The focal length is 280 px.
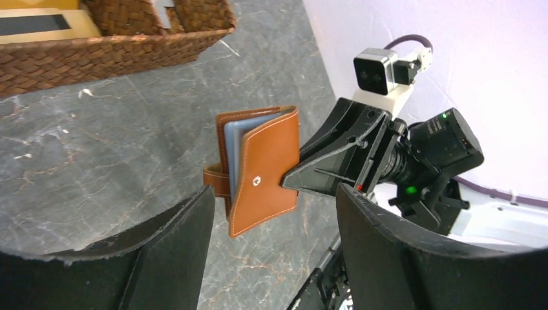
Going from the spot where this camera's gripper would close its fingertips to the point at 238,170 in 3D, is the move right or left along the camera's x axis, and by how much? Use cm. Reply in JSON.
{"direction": "left", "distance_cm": 2.8}

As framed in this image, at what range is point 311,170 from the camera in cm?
25.3

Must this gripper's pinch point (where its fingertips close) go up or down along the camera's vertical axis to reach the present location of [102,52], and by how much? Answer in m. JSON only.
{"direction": "up", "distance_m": 0.095}

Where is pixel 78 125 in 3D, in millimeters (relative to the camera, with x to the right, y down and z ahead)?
(-169, -25, 234)

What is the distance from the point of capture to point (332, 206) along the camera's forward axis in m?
0.568

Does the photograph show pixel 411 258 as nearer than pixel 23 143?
Yes

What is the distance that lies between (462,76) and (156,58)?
63.5cm

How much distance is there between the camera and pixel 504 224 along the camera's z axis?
13.20 inches

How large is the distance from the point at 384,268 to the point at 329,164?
18.2 cm

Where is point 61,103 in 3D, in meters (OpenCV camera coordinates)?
(-0.179, -0.043, 0.227)

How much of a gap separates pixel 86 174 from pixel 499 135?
0.750 metres

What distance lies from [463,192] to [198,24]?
0.389 metres

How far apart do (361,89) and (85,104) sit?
0.881 ft

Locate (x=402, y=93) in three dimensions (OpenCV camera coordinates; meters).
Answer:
(0.127, -0.064, 0.284)

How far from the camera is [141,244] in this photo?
73 mm

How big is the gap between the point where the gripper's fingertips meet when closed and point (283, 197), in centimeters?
10.6

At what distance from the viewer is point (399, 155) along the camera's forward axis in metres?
0.308

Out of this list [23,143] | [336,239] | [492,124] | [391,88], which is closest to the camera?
[23,143]

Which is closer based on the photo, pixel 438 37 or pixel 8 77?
pixel 8 77

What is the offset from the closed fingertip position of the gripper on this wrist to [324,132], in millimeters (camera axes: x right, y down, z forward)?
(49, -42, 136)

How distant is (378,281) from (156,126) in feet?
0.885

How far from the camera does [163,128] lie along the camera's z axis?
298mm

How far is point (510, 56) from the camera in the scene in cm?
56.3

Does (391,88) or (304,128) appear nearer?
(391,88)

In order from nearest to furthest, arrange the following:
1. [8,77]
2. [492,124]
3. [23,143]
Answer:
1. [8,77]
2. [23,143]
3. [492,124]

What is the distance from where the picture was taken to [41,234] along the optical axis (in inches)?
7.82

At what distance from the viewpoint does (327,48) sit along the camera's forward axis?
748 millimetres
